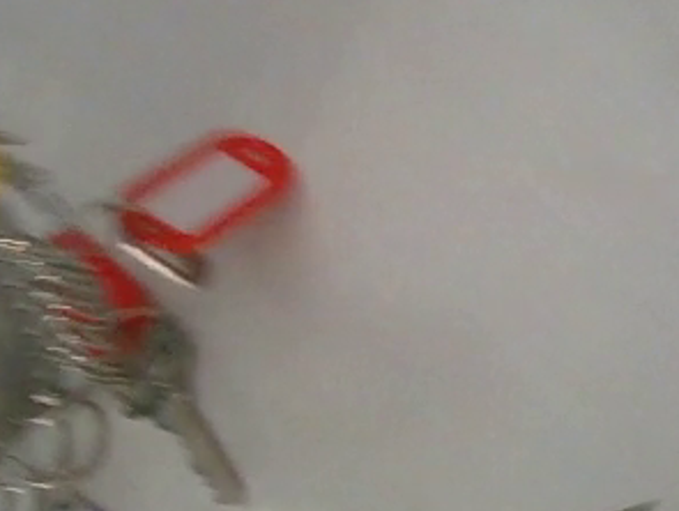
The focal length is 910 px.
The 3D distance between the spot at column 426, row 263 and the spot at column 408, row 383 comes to 1.0 inches.
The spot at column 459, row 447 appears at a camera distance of 7.2 inches.
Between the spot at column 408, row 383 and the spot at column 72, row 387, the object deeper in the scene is the spot at column 72, row 387.
